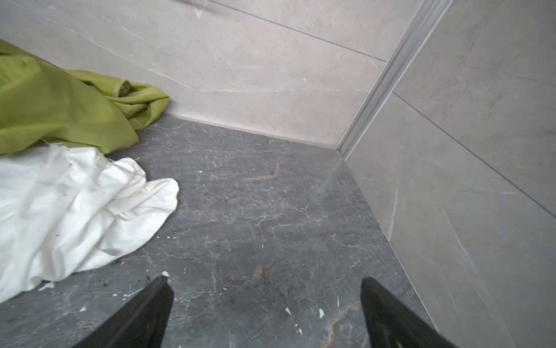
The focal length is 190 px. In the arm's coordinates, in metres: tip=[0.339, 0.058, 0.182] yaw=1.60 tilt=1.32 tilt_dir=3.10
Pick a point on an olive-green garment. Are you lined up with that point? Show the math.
Olive-green garment: pixel (76, 108)
Where the gripper would land if lowered straight down: below the image
Gap right in the image ≈ -0.233 m
Gap up in the image ≈ 0.210 m
Image right, in the arm's axes = (cos(yaw), sin(yaw)) = (cos(1.60), sin(1.60)) = (-0.029, 1.000)
Image up, in the arm's axes = (-sin(yaw), cos(yaw)) = (-1.000, -0.029)
Move = gap right × image right + gap up × image up = -0.233 × (-0.029, 1.000) + 0.210 × (-1.000, -0.029) = (-0.203, -0.239) m
Goal = tip + move = (0.339, 0.058) + (-0.203, -0.239) = (0.136, -0.181) m
Distance to move = √((-0.203)² + (-0.239)²) = 0.314 m
Lined up (within 0.02 m)? 0.314 ≥ 0.02, so no
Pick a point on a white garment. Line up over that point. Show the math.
White garment: pixel (82, 207)
Where the gripper would land if lowered straight down: below the image
Gap right in the image ≈ -0.181 m
Gap up in the image ≈ 0.109 m
Image right, in the arm's axes = (cos(yaw), sin(yaw)) = (cos(1.60), sin(1.60)) = (-0.029, 1.000)
Image up, in the arm's axes = (-sin(yaw), cos(yaw)) = (-1.000, -0.029)
Move = gap right × image right + gap up × image up = -0.181 × (-0.029, 1.000) + 0.109 × (-1.000, -0.029) = (-0.104, -0.184) m
Goal = tip + move = (0.339, 0.058) + (-0.104, -0.184) = (0.235, -0.126) m
Distance to move = √((-0.104)² + (-0.184)²) = 0.211 m
Lined up before the move (within 0.02 m)? 0.211 ≥ 0.02, so no
